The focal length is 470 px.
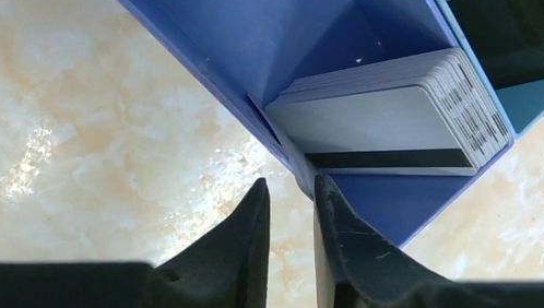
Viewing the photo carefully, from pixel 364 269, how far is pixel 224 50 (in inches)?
5.84

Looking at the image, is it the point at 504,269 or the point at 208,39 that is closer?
the point at 208,39

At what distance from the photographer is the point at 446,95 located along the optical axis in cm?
16.7

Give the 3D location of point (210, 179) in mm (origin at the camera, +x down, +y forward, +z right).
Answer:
(12, 237, -30)

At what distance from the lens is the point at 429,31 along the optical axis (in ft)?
0.550

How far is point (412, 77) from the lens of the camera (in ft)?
0.544

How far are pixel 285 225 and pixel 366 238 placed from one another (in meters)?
0.171

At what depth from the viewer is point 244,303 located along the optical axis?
0.068 meters

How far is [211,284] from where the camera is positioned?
0.072 meters

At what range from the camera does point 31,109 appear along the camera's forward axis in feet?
0.647

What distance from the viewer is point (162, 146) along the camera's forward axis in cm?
22.2

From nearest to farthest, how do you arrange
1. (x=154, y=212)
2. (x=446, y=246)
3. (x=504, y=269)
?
(x=154, y=212) → (x=446, y=246) → (x=504, y=269)

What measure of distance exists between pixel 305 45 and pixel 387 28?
0.126 ft

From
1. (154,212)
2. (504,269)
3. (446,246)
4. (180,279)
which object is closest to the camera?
(180,279)

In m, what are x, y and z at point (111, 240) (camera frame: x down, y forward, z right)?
(0.042, 0.234, -0.077)

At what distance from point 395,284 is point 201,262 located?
34 millimetres

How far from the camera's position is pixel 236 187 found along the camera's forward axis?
0.244 meters

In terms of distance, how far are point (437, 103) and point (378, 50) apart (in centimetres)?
7.3

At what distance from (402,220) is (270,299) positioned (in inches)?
4.48

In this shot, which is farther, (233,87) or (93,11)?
(233,87)

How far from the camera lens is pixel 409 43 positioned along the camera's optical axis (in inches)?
7.75

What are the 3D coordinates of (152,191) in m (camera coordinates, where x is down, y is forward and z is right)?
(0.018, 0.230, -0.057)

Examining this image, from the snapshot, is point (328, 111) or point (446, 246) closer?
point (328, 111)
